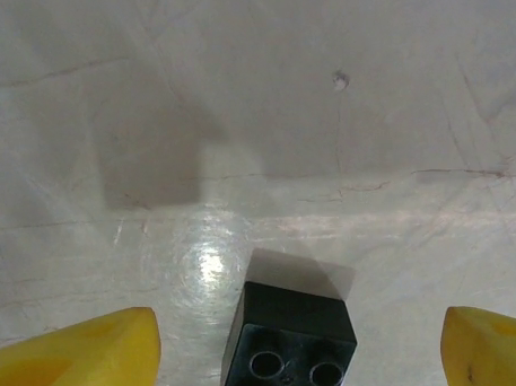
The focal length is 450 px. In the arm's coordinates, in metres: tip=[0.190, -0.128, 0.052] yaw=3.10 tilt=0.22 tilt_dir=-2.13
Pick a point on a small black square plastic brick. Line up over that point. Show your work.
Small black square plastic brick: pixel (291, 343)
Where the gripper would land: (284, 252)
Error right in the picture ~ 0.001 m
Error up in the picture ~ -0.017 m
Picture right, in the arm's axes = (cos(yaw), sin(yaw)) = (cos(3.10), sin(3.10)) = (-0.999, 0.042)
Picture up, in the arm's axes = (-sin(yaw), cos(yaw)) = (-0.042, -0.999)
Move = error right * picture right + error up * picture up = 0.001 * (-0.999, 0.042) + (-0.017) * (-0.042, -0.999) = (0.000, 0.017) m
Target = tip + move = (0.190, -0.128) + (0.000, 0.017) = (0.190, -0.111) m
Distance to move = sqrt(0.000**2 + 0.017**2) = 0.017 m
Lined up already (within 0.02 m)? 0.017 < 0.02, so yes
